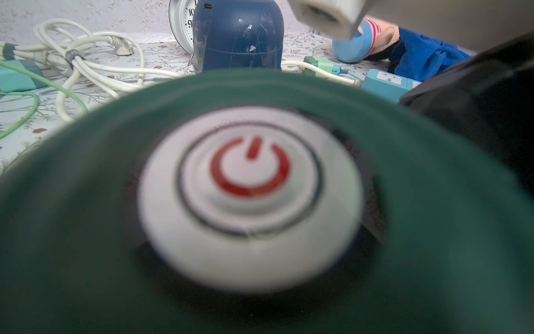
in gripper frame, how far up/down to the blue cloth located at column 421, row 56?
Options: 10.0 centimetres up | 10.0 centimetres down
10.0 centimetres up
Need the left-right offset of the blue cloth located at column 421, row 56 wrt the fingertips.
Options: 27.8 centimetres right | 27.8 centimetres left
27.8 centimetres right
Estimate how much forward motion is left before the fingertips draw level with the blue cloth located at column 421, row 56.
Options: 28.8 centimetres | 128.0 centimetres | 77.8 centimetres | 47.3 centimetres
28.8 centimetres
